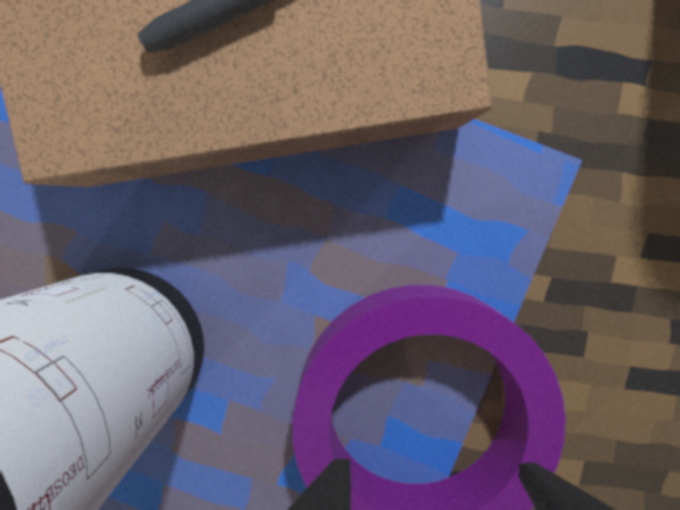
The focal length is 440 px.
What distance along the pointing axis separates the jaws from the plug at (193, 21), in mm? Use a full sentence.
The plug at (193, 21) lies ahead of the gripper tips, along the gripper axis, by 10 mm.
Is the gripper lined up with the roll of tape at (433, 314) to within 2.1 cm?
no
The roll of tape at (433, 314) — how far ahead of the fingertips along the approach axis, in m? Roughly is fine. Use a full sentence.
Looking down the gripper's axis, the fingertips are behind the roll of tape at (433, 314) by 0.04 m.
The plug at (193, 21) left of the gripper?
yes
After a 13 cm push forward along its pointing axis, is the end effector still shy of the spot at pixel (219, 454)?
no
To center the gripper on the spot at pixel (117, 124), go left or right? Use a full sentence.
To bring the tool in line with the spot at pixel (117, 124), nudge it left.
